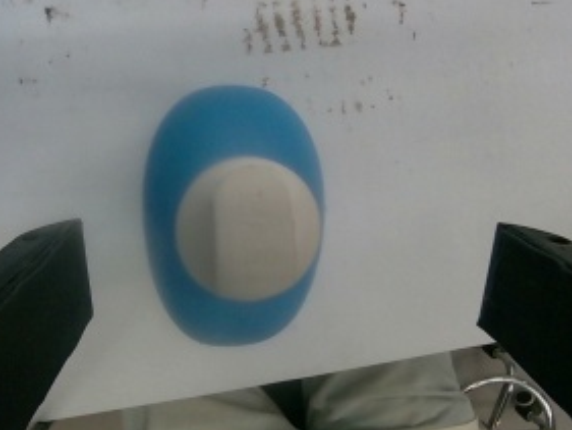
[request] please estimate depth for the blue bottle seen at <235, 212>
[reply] about 9.3cm
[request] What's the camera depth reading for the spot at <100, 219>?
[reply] about 26.8cm
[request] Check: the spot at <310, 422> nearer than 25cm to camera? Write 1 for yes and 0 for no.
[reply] 0
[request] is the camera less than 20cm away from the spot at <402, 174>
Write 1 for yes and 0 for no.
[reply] 0
